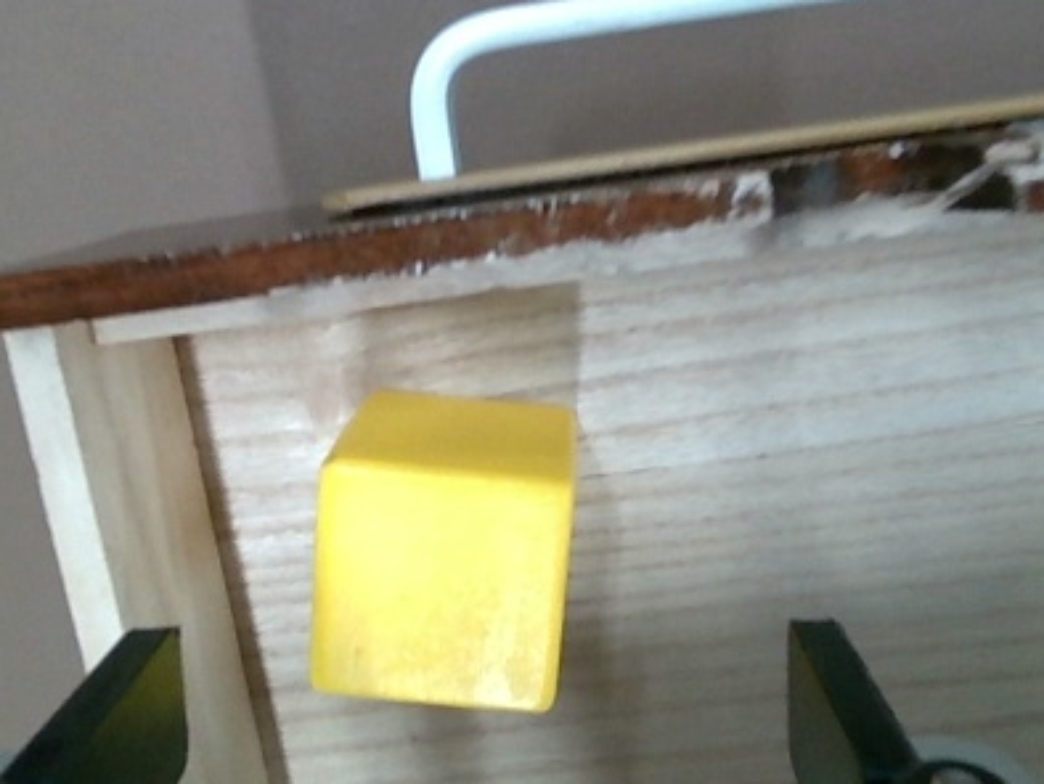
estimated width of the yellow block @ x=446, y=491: 1.9 inches
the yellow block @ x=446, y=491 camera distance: 7.4 inches
